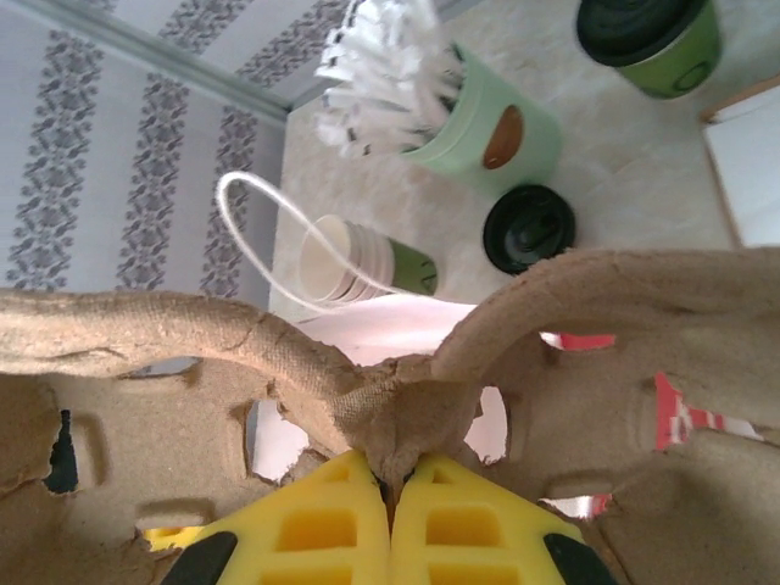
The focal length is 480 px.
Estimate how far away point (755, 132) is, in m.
0.32
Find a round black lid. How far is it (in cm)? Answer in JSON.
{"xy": [529, 226], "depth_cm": 47.5}
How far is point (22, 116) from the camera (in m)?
0.67
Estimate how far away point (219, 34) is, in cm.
75.3
